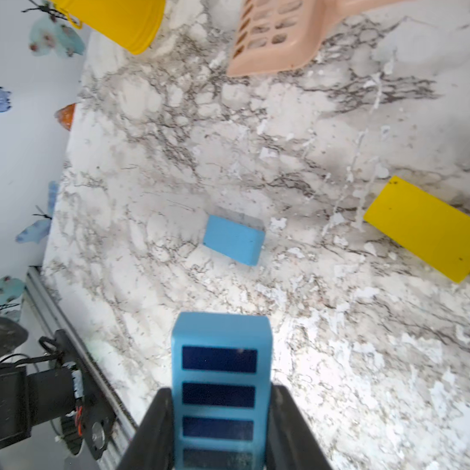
Input: The light blue block @ column 233, row 239 is the destination. Which way should the yellow block @ column 450, row 240 be pushed: left or right?
A. right B. left
Output: B.
Input: Does the light blue block @ column 233, row 239 span more than 42 mm in width?
A. Yes B. No
Output: B.
Input: Which is it for the light blue block @ column 233, row 239 to reach the yellow block @ column 450, row 240: farther from the camera, or closer to it?
A. closer B. farther
Output: A.
